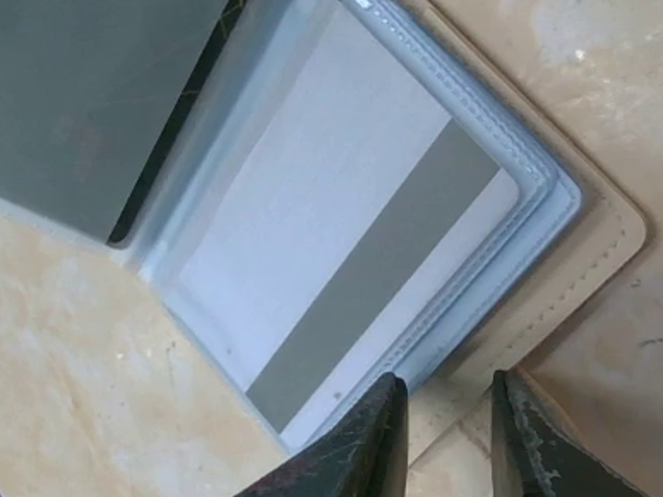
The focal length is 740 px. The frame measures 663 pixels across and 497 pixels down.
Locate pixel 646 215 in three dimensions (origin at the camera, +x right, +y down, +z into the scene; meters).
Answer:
(0.056, -0.006, 0.124)

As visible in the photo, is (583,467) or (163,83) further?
(163,83)

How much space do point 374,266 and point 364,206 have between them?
12 mm

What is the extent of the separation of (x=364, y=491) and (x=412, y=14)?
0.089 m

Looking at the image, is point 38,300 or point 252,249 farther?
point 38,300

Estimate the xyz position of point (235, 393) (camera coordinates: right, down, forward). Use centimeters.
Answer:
(-2.2, 3.4, 18.0)

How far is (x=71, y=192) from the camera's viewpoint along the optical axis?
0.175 metres

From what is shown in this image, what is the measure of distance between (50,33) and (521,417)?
0.395ft

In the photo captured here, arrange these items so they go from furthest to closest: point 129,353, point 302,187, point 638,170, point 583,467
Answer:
point 129,353 > point 302,187 > point 638,170 > point 583,467

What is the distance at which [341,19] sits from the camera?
14.6 cm

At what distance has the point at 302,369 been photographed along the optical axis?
16.6 centimetres

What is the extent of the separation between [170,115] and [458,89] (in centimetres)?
6.4

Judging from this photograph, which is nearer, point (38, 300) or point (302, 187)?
point (302, 187)

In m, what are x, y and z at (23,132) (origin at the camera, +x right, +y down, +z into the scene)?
(-0.063, -0.024, 0.171)

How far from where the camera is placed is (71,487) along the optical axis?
247 millimetres

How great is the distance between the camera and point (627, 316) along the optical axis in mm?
130

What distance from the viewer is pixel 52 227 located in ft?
0.589

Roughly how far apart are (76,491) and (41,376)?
0.127 feet

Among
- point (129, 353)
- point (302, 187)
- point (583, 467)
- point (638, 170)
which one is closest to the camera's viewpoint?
point (583, 467)

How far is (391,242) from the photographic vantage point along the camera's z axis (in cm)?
14.7

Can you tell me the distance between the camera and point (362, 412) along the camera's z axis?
0.384ft

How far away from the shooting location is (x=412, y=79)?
13.9 centimetres

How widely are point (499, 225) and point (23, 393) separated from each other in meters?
0.177
